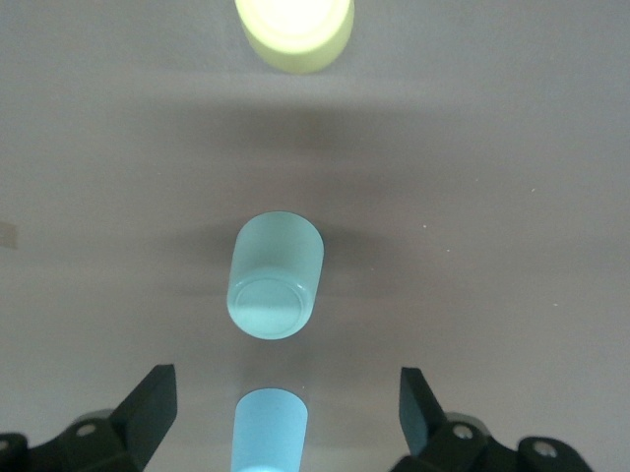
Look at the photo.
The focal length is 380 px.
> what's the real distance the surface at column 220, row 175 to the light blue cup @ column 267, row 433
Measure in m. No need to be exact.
0.23 m
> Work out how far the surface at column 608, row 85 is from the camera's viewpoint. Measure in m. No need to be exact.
0.28 m
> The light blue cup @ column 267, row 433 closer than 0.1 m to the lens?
No
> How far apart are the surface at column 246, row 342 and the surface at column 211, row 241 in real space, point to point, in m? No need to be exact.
0.11 m
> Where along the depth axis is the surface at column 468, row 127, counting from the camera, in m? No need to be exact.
0.29 m
